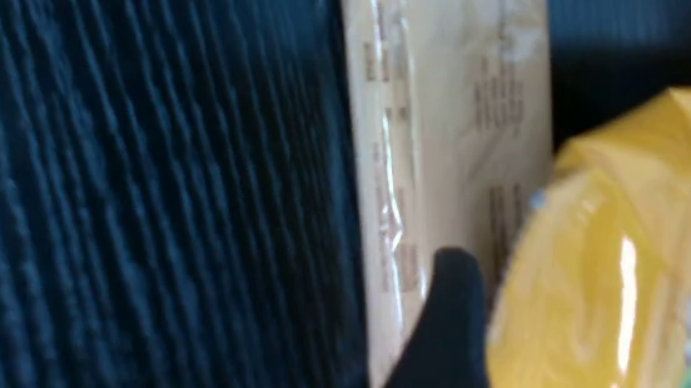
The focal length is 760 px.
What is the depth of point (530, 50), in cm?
20.2
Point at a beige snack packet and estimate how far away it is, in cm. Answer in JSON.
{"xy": [445, 100], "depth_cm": 19.3}
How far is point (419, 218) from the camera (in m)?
0.197
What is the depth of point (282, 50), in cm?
18.5
